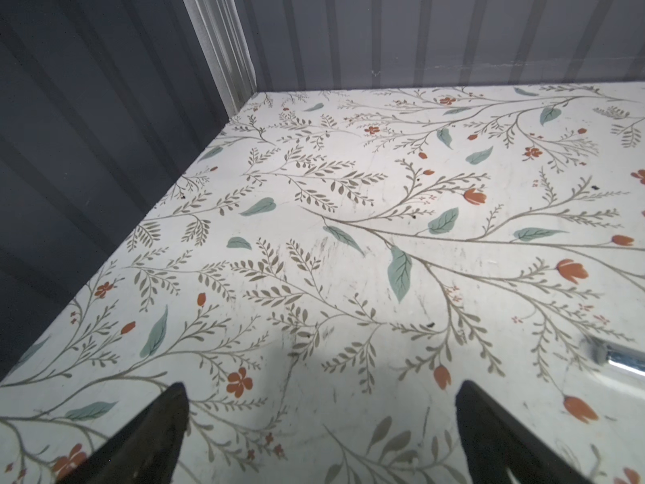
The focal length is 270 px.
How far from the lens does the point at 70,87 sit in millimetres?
235

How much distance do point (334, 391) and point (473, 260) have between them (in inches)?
4.52

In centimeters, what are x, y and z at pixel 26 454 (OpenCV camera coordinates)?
(-15.8, 10.6, 14.4)

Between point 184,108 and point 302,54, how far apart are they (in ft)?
0.576

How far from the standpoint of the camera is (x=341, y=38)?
0.357 meters

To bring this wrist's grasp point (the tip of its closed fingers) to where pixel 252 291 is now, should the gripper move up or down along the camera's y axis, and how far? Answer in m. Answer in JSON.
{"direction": "up", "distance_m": 0.019}

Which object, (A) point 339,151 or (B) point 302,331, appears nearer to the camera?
(B) point 302,331

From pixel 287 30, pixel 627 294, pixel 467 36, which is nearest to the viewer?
pixel 627 294

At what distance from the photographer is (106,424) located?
147 mm

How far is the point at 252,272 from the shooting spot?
19.6 centimetres

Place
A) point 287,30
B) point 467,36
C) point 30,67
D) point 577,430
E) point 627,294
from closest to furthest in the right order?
point 577,430 < point 627,294 < point 30,67 < point 467,36 < point 287,30

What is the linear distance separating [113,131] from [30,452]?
0.249 m

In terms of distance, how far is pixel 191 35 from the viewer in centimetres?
34.7

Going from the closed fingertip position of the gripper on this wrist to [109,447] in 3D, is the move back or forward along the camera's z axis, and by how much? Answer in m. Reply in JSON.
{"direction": "back", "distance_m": 0.028}

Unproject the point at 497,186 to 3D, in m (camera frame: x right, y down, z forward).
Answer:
(0.136, -0.040, 0.212)

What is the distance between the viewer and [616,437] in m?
0.114

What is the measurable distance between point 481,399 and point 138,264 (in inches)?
9.52

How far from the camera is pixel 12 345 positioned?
8.11 inches

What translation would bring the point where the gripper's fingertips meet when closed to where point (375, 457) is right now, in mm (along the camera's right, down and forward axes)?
(25, 39, 28)

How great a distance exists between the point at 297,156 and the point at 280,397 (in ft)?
0.684

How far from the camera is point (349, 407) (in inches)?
5.32

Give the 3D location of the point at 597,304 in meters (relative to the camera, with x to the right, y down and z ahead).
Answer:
(0.149, 0.032, 0.148)

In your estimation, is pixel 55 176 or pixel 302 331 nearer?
pixel 302 331

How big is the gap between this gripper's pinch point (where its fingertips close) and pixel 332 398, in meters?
0.051

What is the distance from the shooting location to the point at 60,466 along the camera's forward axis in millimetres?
138

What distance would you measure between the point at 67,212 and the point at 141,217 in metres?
0.066

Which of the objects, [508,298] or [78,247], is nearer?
[508,298]
